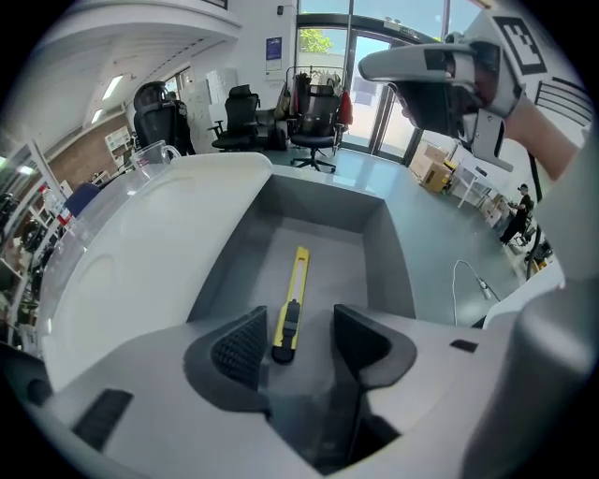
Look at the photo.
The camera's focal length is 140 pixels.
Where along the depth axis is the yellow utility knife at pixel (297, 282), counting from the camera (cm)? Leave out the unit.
11.6
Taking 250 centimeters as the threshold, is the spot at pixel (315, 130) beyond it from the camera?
no
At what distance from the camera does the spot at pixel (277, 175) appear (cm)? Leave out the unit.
13.4
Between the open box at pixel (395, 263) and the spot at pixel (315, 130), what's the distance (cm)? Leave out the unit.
210.8
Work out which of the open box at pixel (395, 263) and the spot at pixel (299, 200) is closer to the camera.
open box at pixel (395, 263)
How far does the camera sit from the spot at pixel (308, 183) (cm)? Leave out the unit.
13.7
